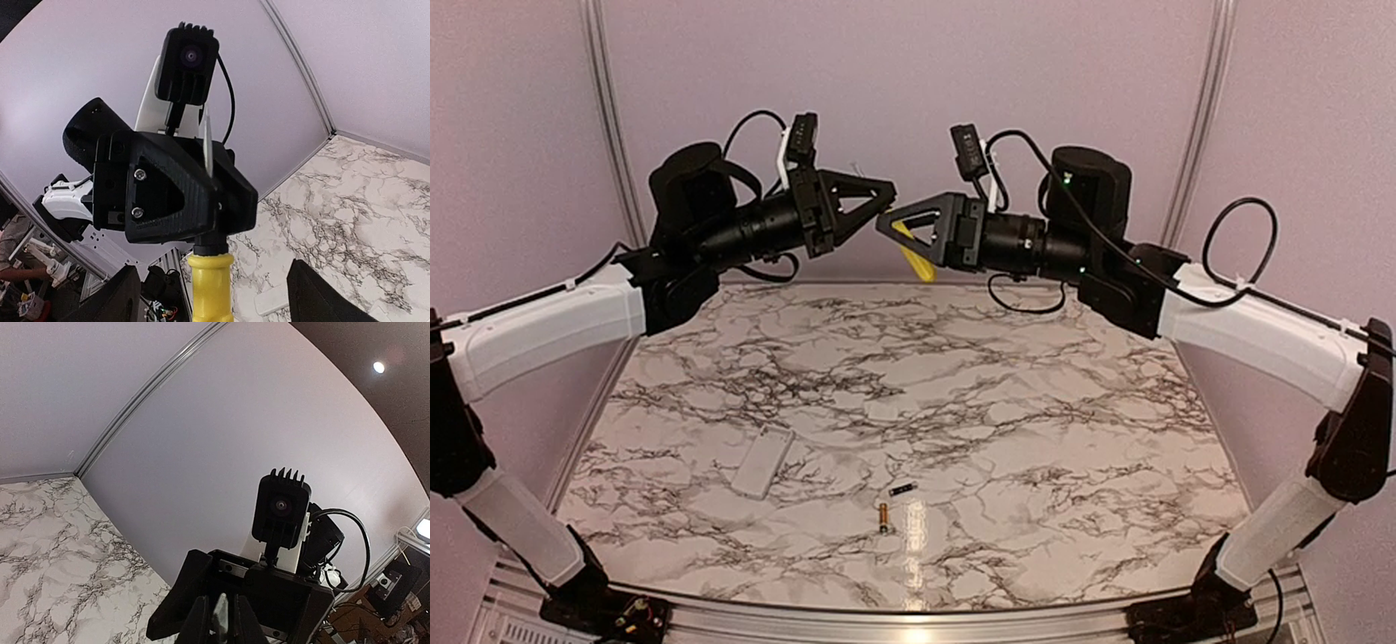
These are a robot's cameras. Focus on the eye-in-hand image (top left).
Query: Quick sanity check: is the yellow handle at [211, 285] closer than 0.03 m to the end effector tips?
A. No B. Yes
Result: B.
